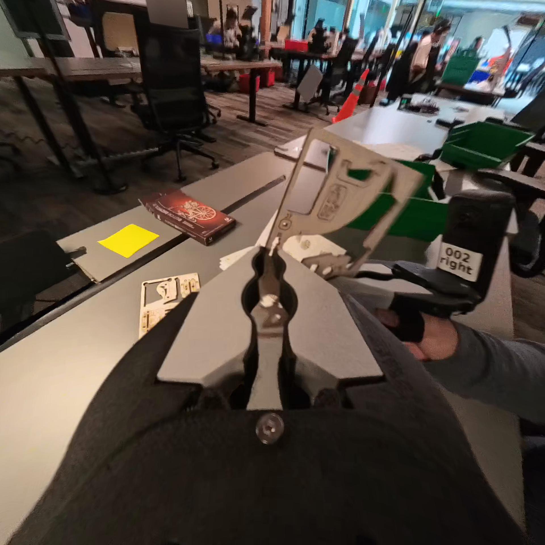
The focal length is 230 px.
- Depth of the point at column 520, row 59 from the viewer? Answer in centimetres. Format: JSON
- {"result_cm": 355}
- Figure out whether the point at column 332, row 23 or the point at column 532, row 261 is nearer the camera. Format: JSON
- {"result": "point at column 532, row 261"}
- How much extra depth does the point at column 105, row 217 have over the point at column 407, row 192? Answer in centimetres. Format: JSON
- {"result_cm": 144}
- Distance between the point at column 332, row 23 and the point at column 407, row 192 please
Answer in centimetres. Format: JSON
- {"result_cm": 709}
